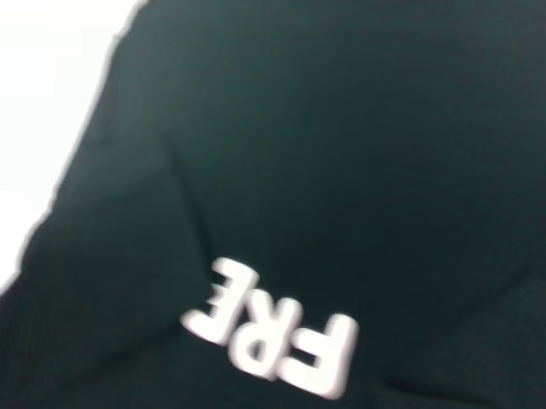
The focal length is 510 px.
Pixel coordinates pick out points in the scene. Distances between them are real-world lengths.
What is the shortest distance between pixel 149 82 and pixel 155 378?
0.28m

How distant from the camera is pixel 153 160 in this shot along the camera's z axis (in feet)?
1.44

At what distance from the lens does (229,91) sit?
449 mm

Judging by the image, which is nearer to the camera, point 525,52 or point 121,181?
point 525,52

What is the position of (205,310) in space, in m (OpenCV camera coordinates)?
(-0.049, 0.071, 0.350)

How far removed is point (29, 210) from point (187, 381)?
0.790 feet

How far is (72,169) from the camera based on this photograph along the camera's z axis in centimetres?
47.2

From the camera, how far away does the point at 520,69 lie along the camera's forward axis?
1.159 feet

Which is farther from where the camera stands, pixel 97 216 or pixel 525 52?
pixel 97 216

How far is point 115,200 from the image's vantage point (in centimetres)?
43.1

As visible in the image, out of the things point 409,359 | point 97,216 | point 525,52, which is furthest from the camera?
point 97,216

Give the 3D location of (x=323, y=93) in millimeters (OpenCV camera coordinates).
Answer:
(36, -89, 410)

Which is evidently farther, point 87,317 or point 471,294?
point 87,317

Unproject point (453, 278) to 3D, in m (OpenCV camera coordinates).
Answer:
(0.102, 0.042, 0.302)

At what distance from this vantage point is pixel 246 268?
35.5cm

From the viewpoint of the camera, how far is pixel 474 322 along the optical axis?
0.938ft

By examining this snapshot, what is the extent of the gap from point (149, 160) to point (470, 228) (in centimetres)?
26.4

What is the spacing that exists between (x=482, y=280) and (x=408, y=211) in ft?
0.21

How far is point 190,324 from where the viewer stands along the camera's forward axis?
1.143 ft

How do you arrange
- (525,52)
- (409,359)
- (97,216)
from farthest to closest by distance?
1. (97,216)
2. (525,52)
3. (409,359)

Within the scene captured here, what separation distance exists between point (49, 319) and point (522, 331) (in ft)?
1.06

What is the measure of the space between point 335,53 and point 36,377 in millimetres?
336

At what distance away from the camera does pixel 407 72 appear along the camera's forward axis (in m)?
0.39
